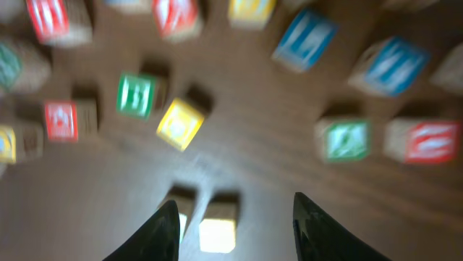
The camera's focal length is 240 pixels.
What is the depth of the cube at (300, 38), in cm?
17.7
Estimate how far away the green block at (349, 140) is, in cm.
18.3
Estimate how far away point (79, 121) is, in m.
0.20
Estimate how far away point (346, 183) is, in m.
0.22
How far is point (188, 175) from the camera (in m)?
0.23
